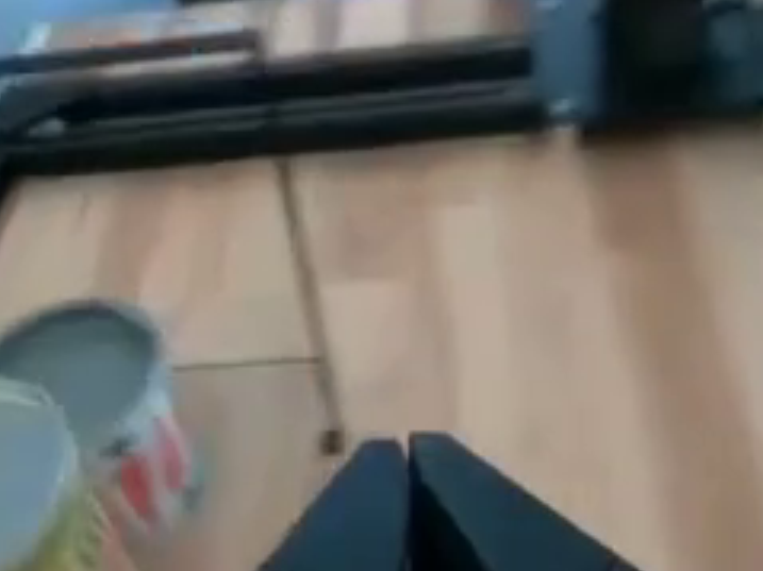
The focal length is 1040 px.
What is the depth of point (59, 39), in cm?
68.7
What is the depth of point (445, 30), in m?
0.59
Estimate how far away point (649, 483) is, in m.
0.36
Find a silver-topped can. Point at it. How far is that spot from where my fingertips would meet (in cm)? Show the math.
Where the fingertips would meet: pixel (399, 481), depth ≈ 11.0 cm
Silver-topped can: pixel (84, 349), depth ≈ 31.3 cm
Ahead = object depth - fingertip depth = 31.3 - 11.0 = 20.3 cm
Right of the fingertips ≈ -7.6 cm
Down from the fingertips ≈ -0.4 cm
Distance = √(ahead² + right² + down²) = √(20.3² + (-7.6)² + (-0.4)²) = 21.7 cm
